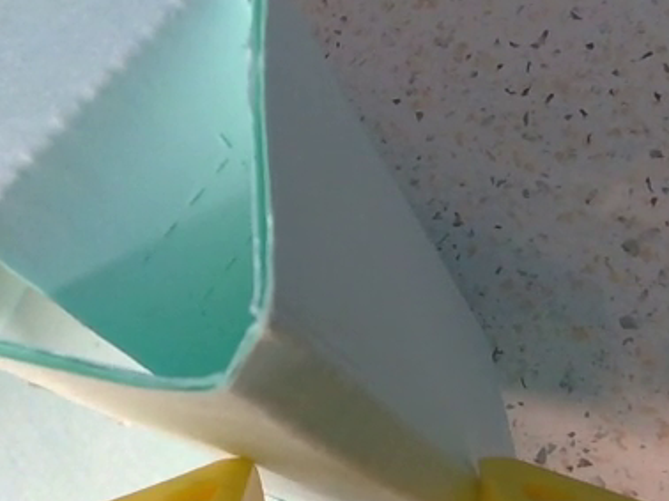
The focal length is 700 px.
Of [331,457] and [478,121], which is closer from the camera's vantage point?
[331,457]

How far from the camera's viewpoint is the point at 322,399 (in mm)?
70

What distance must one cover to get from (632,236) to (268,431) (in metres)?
0.116

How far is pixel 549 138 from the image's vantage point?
0.172 metres

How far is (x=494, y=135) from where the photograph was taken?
17.9cm

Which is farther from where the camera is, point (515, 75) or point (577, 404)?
point (515, 75)

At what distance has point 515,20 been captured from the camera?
0.595ft

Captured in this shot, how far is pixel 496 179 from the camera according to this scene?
0.579ft

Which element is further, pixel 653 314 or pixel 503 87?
pixel 503 87

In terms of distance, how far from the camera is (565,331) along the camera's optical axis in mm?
163

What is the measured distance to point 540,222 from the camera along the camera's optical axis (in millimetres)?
169

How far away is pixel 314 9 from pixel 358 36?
0.020 m

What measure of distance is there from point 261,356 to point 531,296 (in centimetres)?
11.9

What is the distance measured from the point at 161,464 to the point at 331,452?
0.148 m

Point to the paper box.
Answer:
(53, 32)

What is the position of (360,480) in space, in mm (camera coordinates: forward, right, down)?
(86, 3, 28)

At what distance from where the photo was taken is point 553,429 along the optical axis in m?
0.160

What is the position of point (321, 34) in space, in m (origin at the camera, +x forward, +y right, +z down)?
(0.210, -0.004, -0.066)
